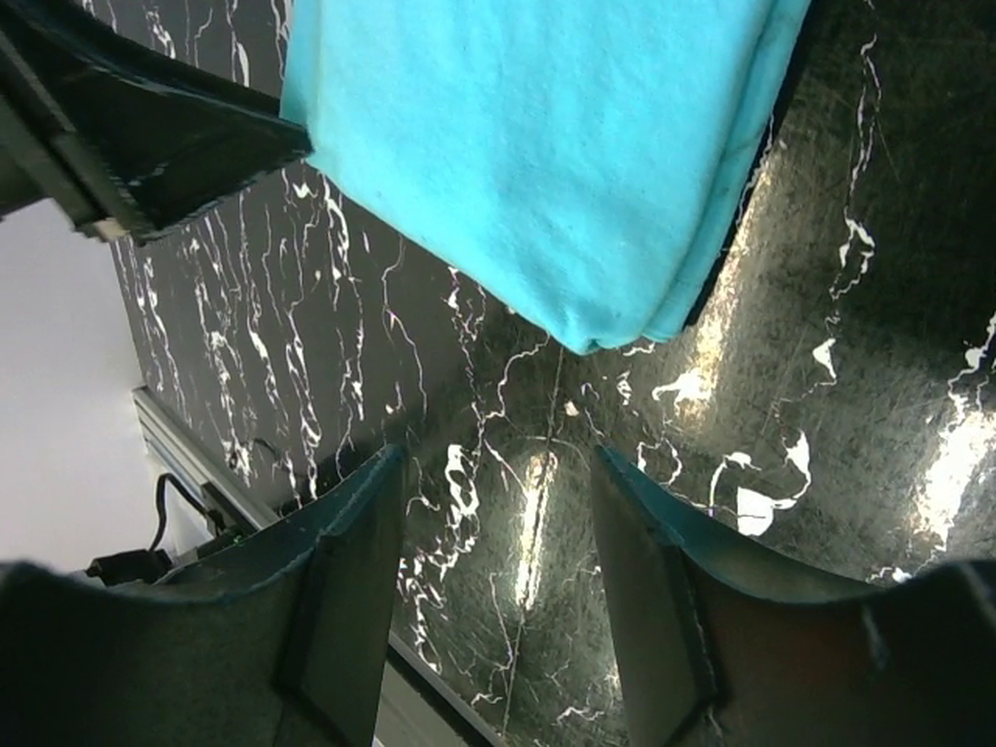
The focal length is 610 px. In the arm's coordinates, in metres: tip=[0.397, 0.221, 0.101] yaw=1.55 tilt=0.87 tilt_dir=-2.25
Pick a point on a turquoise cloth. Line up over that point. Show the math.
Turquoise cloth: at (562, 147)
Spot straight below the gripper: (679, 364)
Offset right in the picture ≈ -0.029 m
Offset up in the picture ≈ 0.070 m
Picture right, in the arm's axes = (cos(yaw), sin(yaw)) = (cos(1.55), sin(1.55)) = (0.021, 1.000)
Picture up, in the arm's axes = (-sin(yaw), cos(yaw)) = (-1.000, 0.021)
Move = offset right × picture right + offset up × picture up = -0.029 × (0.021, 1.000) + 0.070 × (-1.000, 0.021) = (-0.071, -0.028) m
Target = tip + move = (0.397, 0.221) + (-0.071, -0.028) = (0.326, 0.193) m
Distance to move = √((-0.071)² + (-0.028)²) = 0.076 m
Already lined up (within 0.02 m)? 0.076 ≥ 0.02, so no
